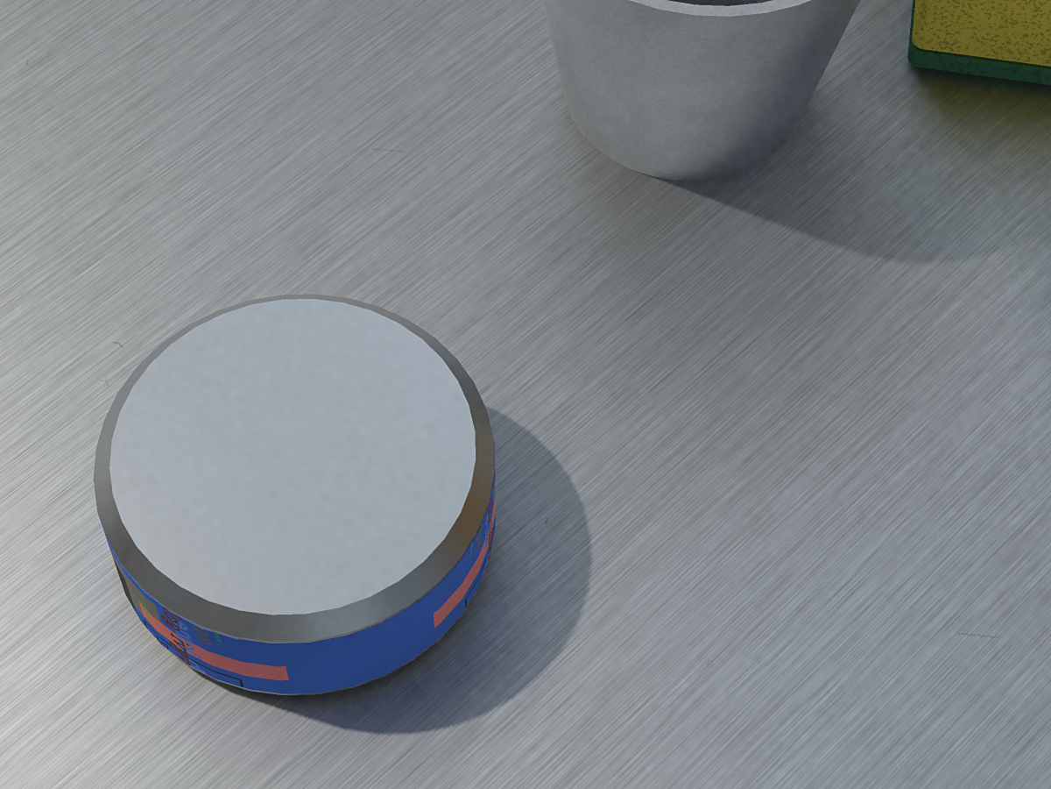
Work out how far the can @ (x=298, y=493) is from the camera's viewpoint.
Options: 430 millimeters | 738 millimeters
430 millimeters
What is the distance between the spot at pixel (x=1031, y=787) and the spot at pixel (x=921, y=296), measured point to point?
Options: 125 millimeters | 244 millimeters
125 millimeters
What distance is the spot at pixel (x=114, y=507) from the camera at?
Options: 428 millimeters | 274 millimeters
428 millimeters
